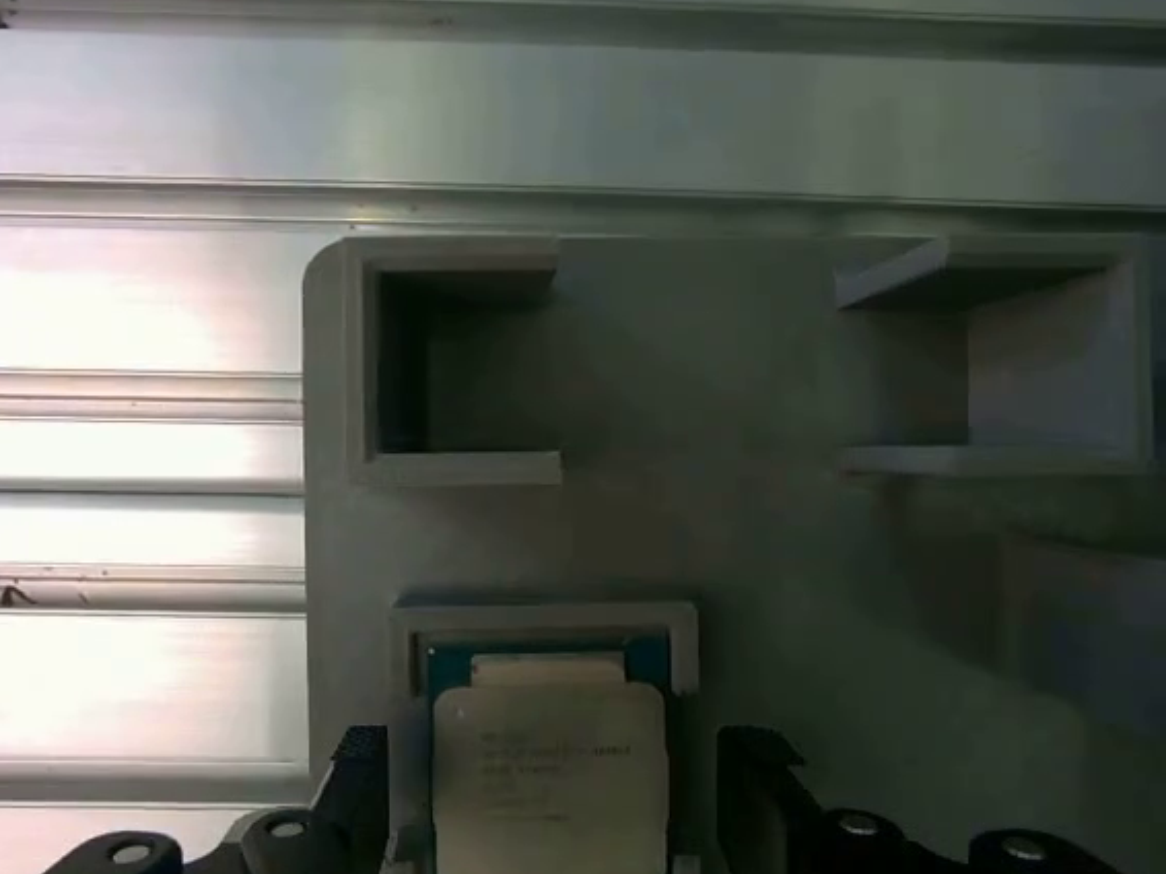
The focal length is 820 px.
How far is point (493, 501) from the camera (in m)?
0.162
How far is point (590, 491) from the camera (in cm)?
16.2
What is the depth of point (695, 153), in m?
0.170
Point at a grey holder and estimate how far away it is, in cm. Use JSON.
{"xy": [1035, 334], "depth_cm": 14.4}
